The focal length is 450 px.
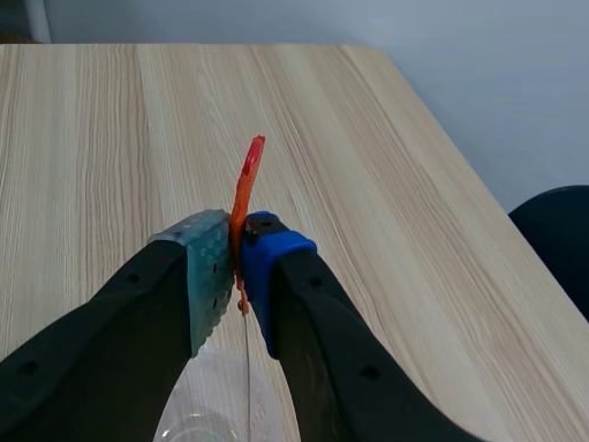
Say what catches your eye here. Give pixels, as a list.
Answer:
- red clip (248, 185)

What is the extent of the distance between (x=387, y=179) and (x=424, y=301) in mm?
164

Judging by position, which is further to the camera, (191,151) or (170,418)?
(191,151)

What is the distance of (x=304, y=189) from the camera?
503 mm

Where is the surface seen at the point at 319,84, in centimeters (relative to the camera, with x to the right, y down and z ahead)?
(3.6, -19.3, 64.1)

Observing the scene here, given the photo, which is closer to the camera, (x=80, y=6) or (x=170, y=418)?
(x=170, y=418)

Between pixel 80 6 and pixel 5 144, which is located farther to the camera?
pixel 80 6

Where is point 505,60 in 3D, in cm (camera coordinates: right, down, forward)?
(32.2, -24.5, 69.2)

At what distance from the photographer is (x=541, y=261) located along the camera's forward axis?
503mm

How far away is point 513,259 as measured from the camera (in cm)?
49.6

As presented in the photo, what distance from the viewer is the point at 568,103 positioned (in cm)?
70.7

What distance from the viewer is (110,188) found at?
0.451 meters

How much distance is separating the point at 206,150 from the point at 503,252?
349 mm

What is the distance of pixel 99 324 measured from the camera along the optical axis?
2.84 inches

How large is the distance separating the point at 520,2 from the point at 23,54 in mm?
677

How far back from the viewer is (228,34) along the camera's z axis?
2.574ft

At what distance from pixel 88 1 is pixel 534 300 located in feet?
2.846

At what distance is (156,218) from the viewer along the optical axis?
439 mm
